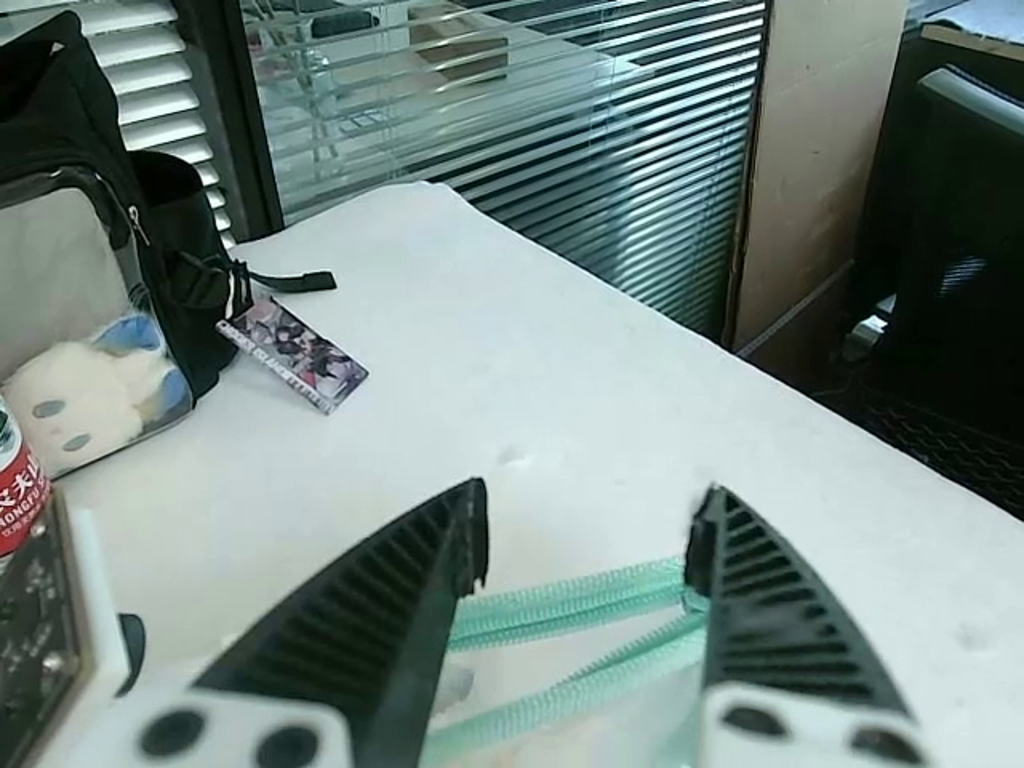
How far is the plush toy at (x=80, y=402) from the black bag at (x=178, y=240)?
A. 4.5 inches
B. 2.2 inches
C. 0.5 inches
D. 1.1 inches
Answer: A
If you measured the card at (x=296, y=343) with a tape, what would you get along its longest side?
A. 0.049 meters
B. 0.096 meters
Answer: B
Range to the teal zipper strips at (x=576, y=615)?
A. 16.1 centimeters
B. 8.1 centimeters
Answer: A
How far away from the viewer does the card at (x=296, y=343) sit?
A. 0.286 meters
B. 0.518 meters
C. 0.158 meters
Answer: B
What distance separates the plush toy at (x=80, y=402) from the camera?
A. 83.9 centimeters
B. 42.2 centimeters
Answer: B
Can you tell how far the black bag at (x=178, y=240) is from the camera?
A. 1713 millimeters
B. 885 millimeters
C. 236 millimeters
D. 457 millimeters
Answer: D
